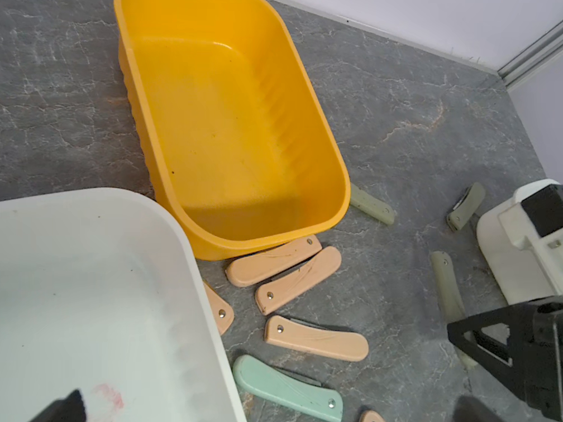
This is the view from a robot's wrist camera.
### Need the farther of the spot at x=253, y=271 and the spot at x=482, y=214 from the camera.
the spot at x=482, y=214

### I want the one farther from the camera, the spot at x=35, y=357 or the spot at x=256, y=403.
the spot at x=256, y=403

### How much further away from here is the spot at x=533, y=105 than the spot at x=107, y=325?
approximately 50.6 cm

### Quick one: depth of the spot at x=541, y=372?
approximately 26.2 cm

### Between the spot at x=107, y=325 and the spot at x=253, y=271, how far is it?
approximately 11.9 cm

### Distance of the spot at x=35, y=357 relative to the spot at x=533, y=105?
approximately 87.6 cm

